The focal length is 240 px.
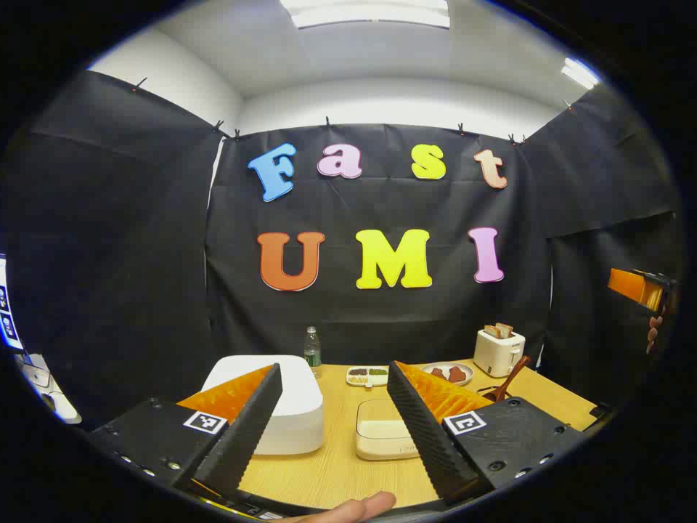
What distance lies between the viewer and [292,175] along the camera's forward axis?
102.7 cm

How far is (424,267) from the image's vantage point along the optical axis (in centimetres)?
96.1

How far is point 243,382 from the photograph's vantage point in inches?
4.01

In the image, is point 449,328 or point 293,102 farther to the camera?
point 293,102

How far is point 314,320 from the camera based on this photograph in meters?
0.947

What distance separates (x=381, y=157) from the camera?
101.1 cm

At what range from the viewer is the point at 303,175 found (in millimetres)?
1025

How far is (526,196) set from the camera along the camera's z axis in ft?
2.999

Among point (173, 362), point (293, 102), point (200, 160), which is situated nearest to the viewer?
point (173, 362)

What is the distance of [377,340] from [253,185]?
3.315ft

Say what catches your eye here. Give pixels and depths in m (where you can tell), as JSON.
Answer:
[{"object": "table", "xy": [330, 473]}, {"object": "lidded rice cooker", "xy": [298, 412], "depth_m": 0.279}]

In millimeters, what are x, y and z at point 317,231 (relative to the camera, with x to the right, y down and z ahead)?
(-135, -151, 1006)

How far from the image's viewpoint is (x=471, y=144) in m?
0.983

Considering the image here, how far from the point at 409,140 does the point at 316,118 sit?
57.5 centimetres

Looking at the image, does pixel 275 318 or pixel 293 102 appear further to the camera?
pixel 293 102

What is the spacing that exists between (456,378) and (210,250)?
117.1cm

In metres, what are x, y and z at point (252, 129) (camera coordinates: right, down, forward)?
(-0.592, -0.936, 1.133)

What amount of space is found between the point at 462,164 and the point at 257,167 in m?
1.044
